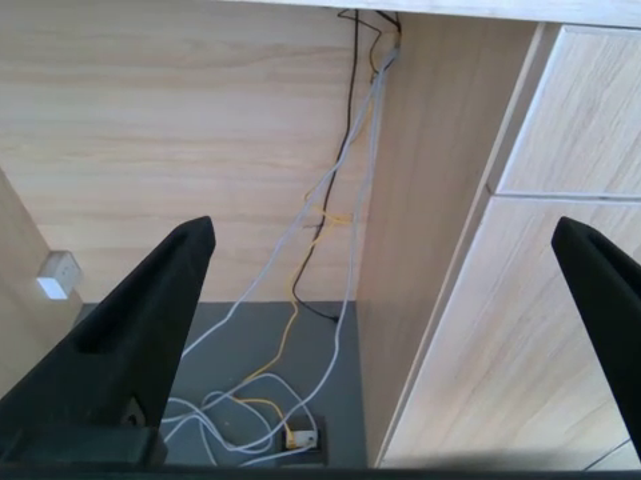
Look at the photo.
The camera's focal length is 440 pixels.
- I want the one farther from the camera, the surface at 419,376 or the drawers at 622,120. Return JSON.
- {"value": "surface at 419,376"}
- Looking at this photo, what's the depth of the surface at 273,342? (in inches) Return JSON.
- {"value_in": 43.8}
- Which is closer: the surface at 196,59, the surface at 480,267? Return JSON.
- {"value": "surface at 480,267"}
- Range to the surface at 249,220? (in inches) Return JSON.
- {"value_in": 39.1}
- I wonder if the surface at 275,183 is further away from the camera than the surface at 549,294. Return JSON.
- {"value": true}
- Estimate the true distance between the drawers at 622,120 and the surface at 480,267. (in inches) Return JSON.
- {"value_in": 6.4}
